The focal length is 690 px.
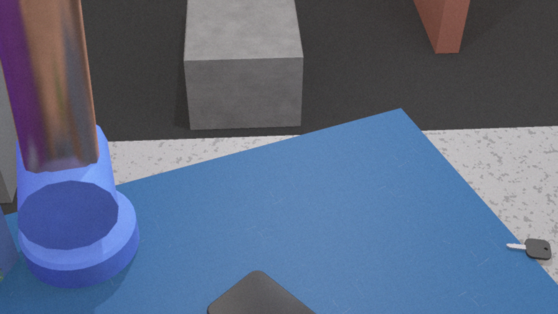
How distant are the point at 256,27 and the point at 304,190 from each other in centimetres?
145.1

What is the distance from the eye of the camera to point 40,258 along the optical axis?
637mm

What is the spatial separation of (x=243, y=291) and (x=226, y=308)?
2.4 cm

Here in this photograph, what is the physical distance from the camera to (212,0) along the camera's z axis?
7.398 feet

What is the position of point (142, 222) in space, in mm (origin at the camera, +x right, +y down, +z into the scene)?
(-142, 68, 718)

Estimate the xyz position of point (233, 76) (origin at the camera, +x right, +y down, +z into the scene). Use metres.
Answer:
(-0.136, -0.238, 2.058)

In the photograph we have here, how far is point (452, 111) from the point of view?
2.270 meters

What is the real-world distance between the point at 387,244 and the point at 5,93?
1.522m

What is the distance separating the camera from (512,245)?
696 millimetres

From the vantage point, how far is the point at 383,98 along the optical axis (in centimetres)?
231.9

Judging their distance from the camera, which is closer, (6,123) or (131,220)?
(131,220)

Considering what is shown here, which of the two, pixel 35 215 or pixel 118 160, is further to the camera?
pixel 118 160

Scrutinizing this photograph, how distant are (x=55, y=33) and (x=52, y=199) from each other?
0.499 ft

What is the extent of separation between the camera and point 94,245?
2.132 ft

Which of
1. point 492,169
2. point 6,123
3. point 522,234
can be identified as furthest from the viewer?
point 6,123

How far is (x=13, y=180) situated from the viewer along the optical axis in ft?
6.432

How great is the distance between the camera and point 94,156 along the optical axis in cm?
60.3
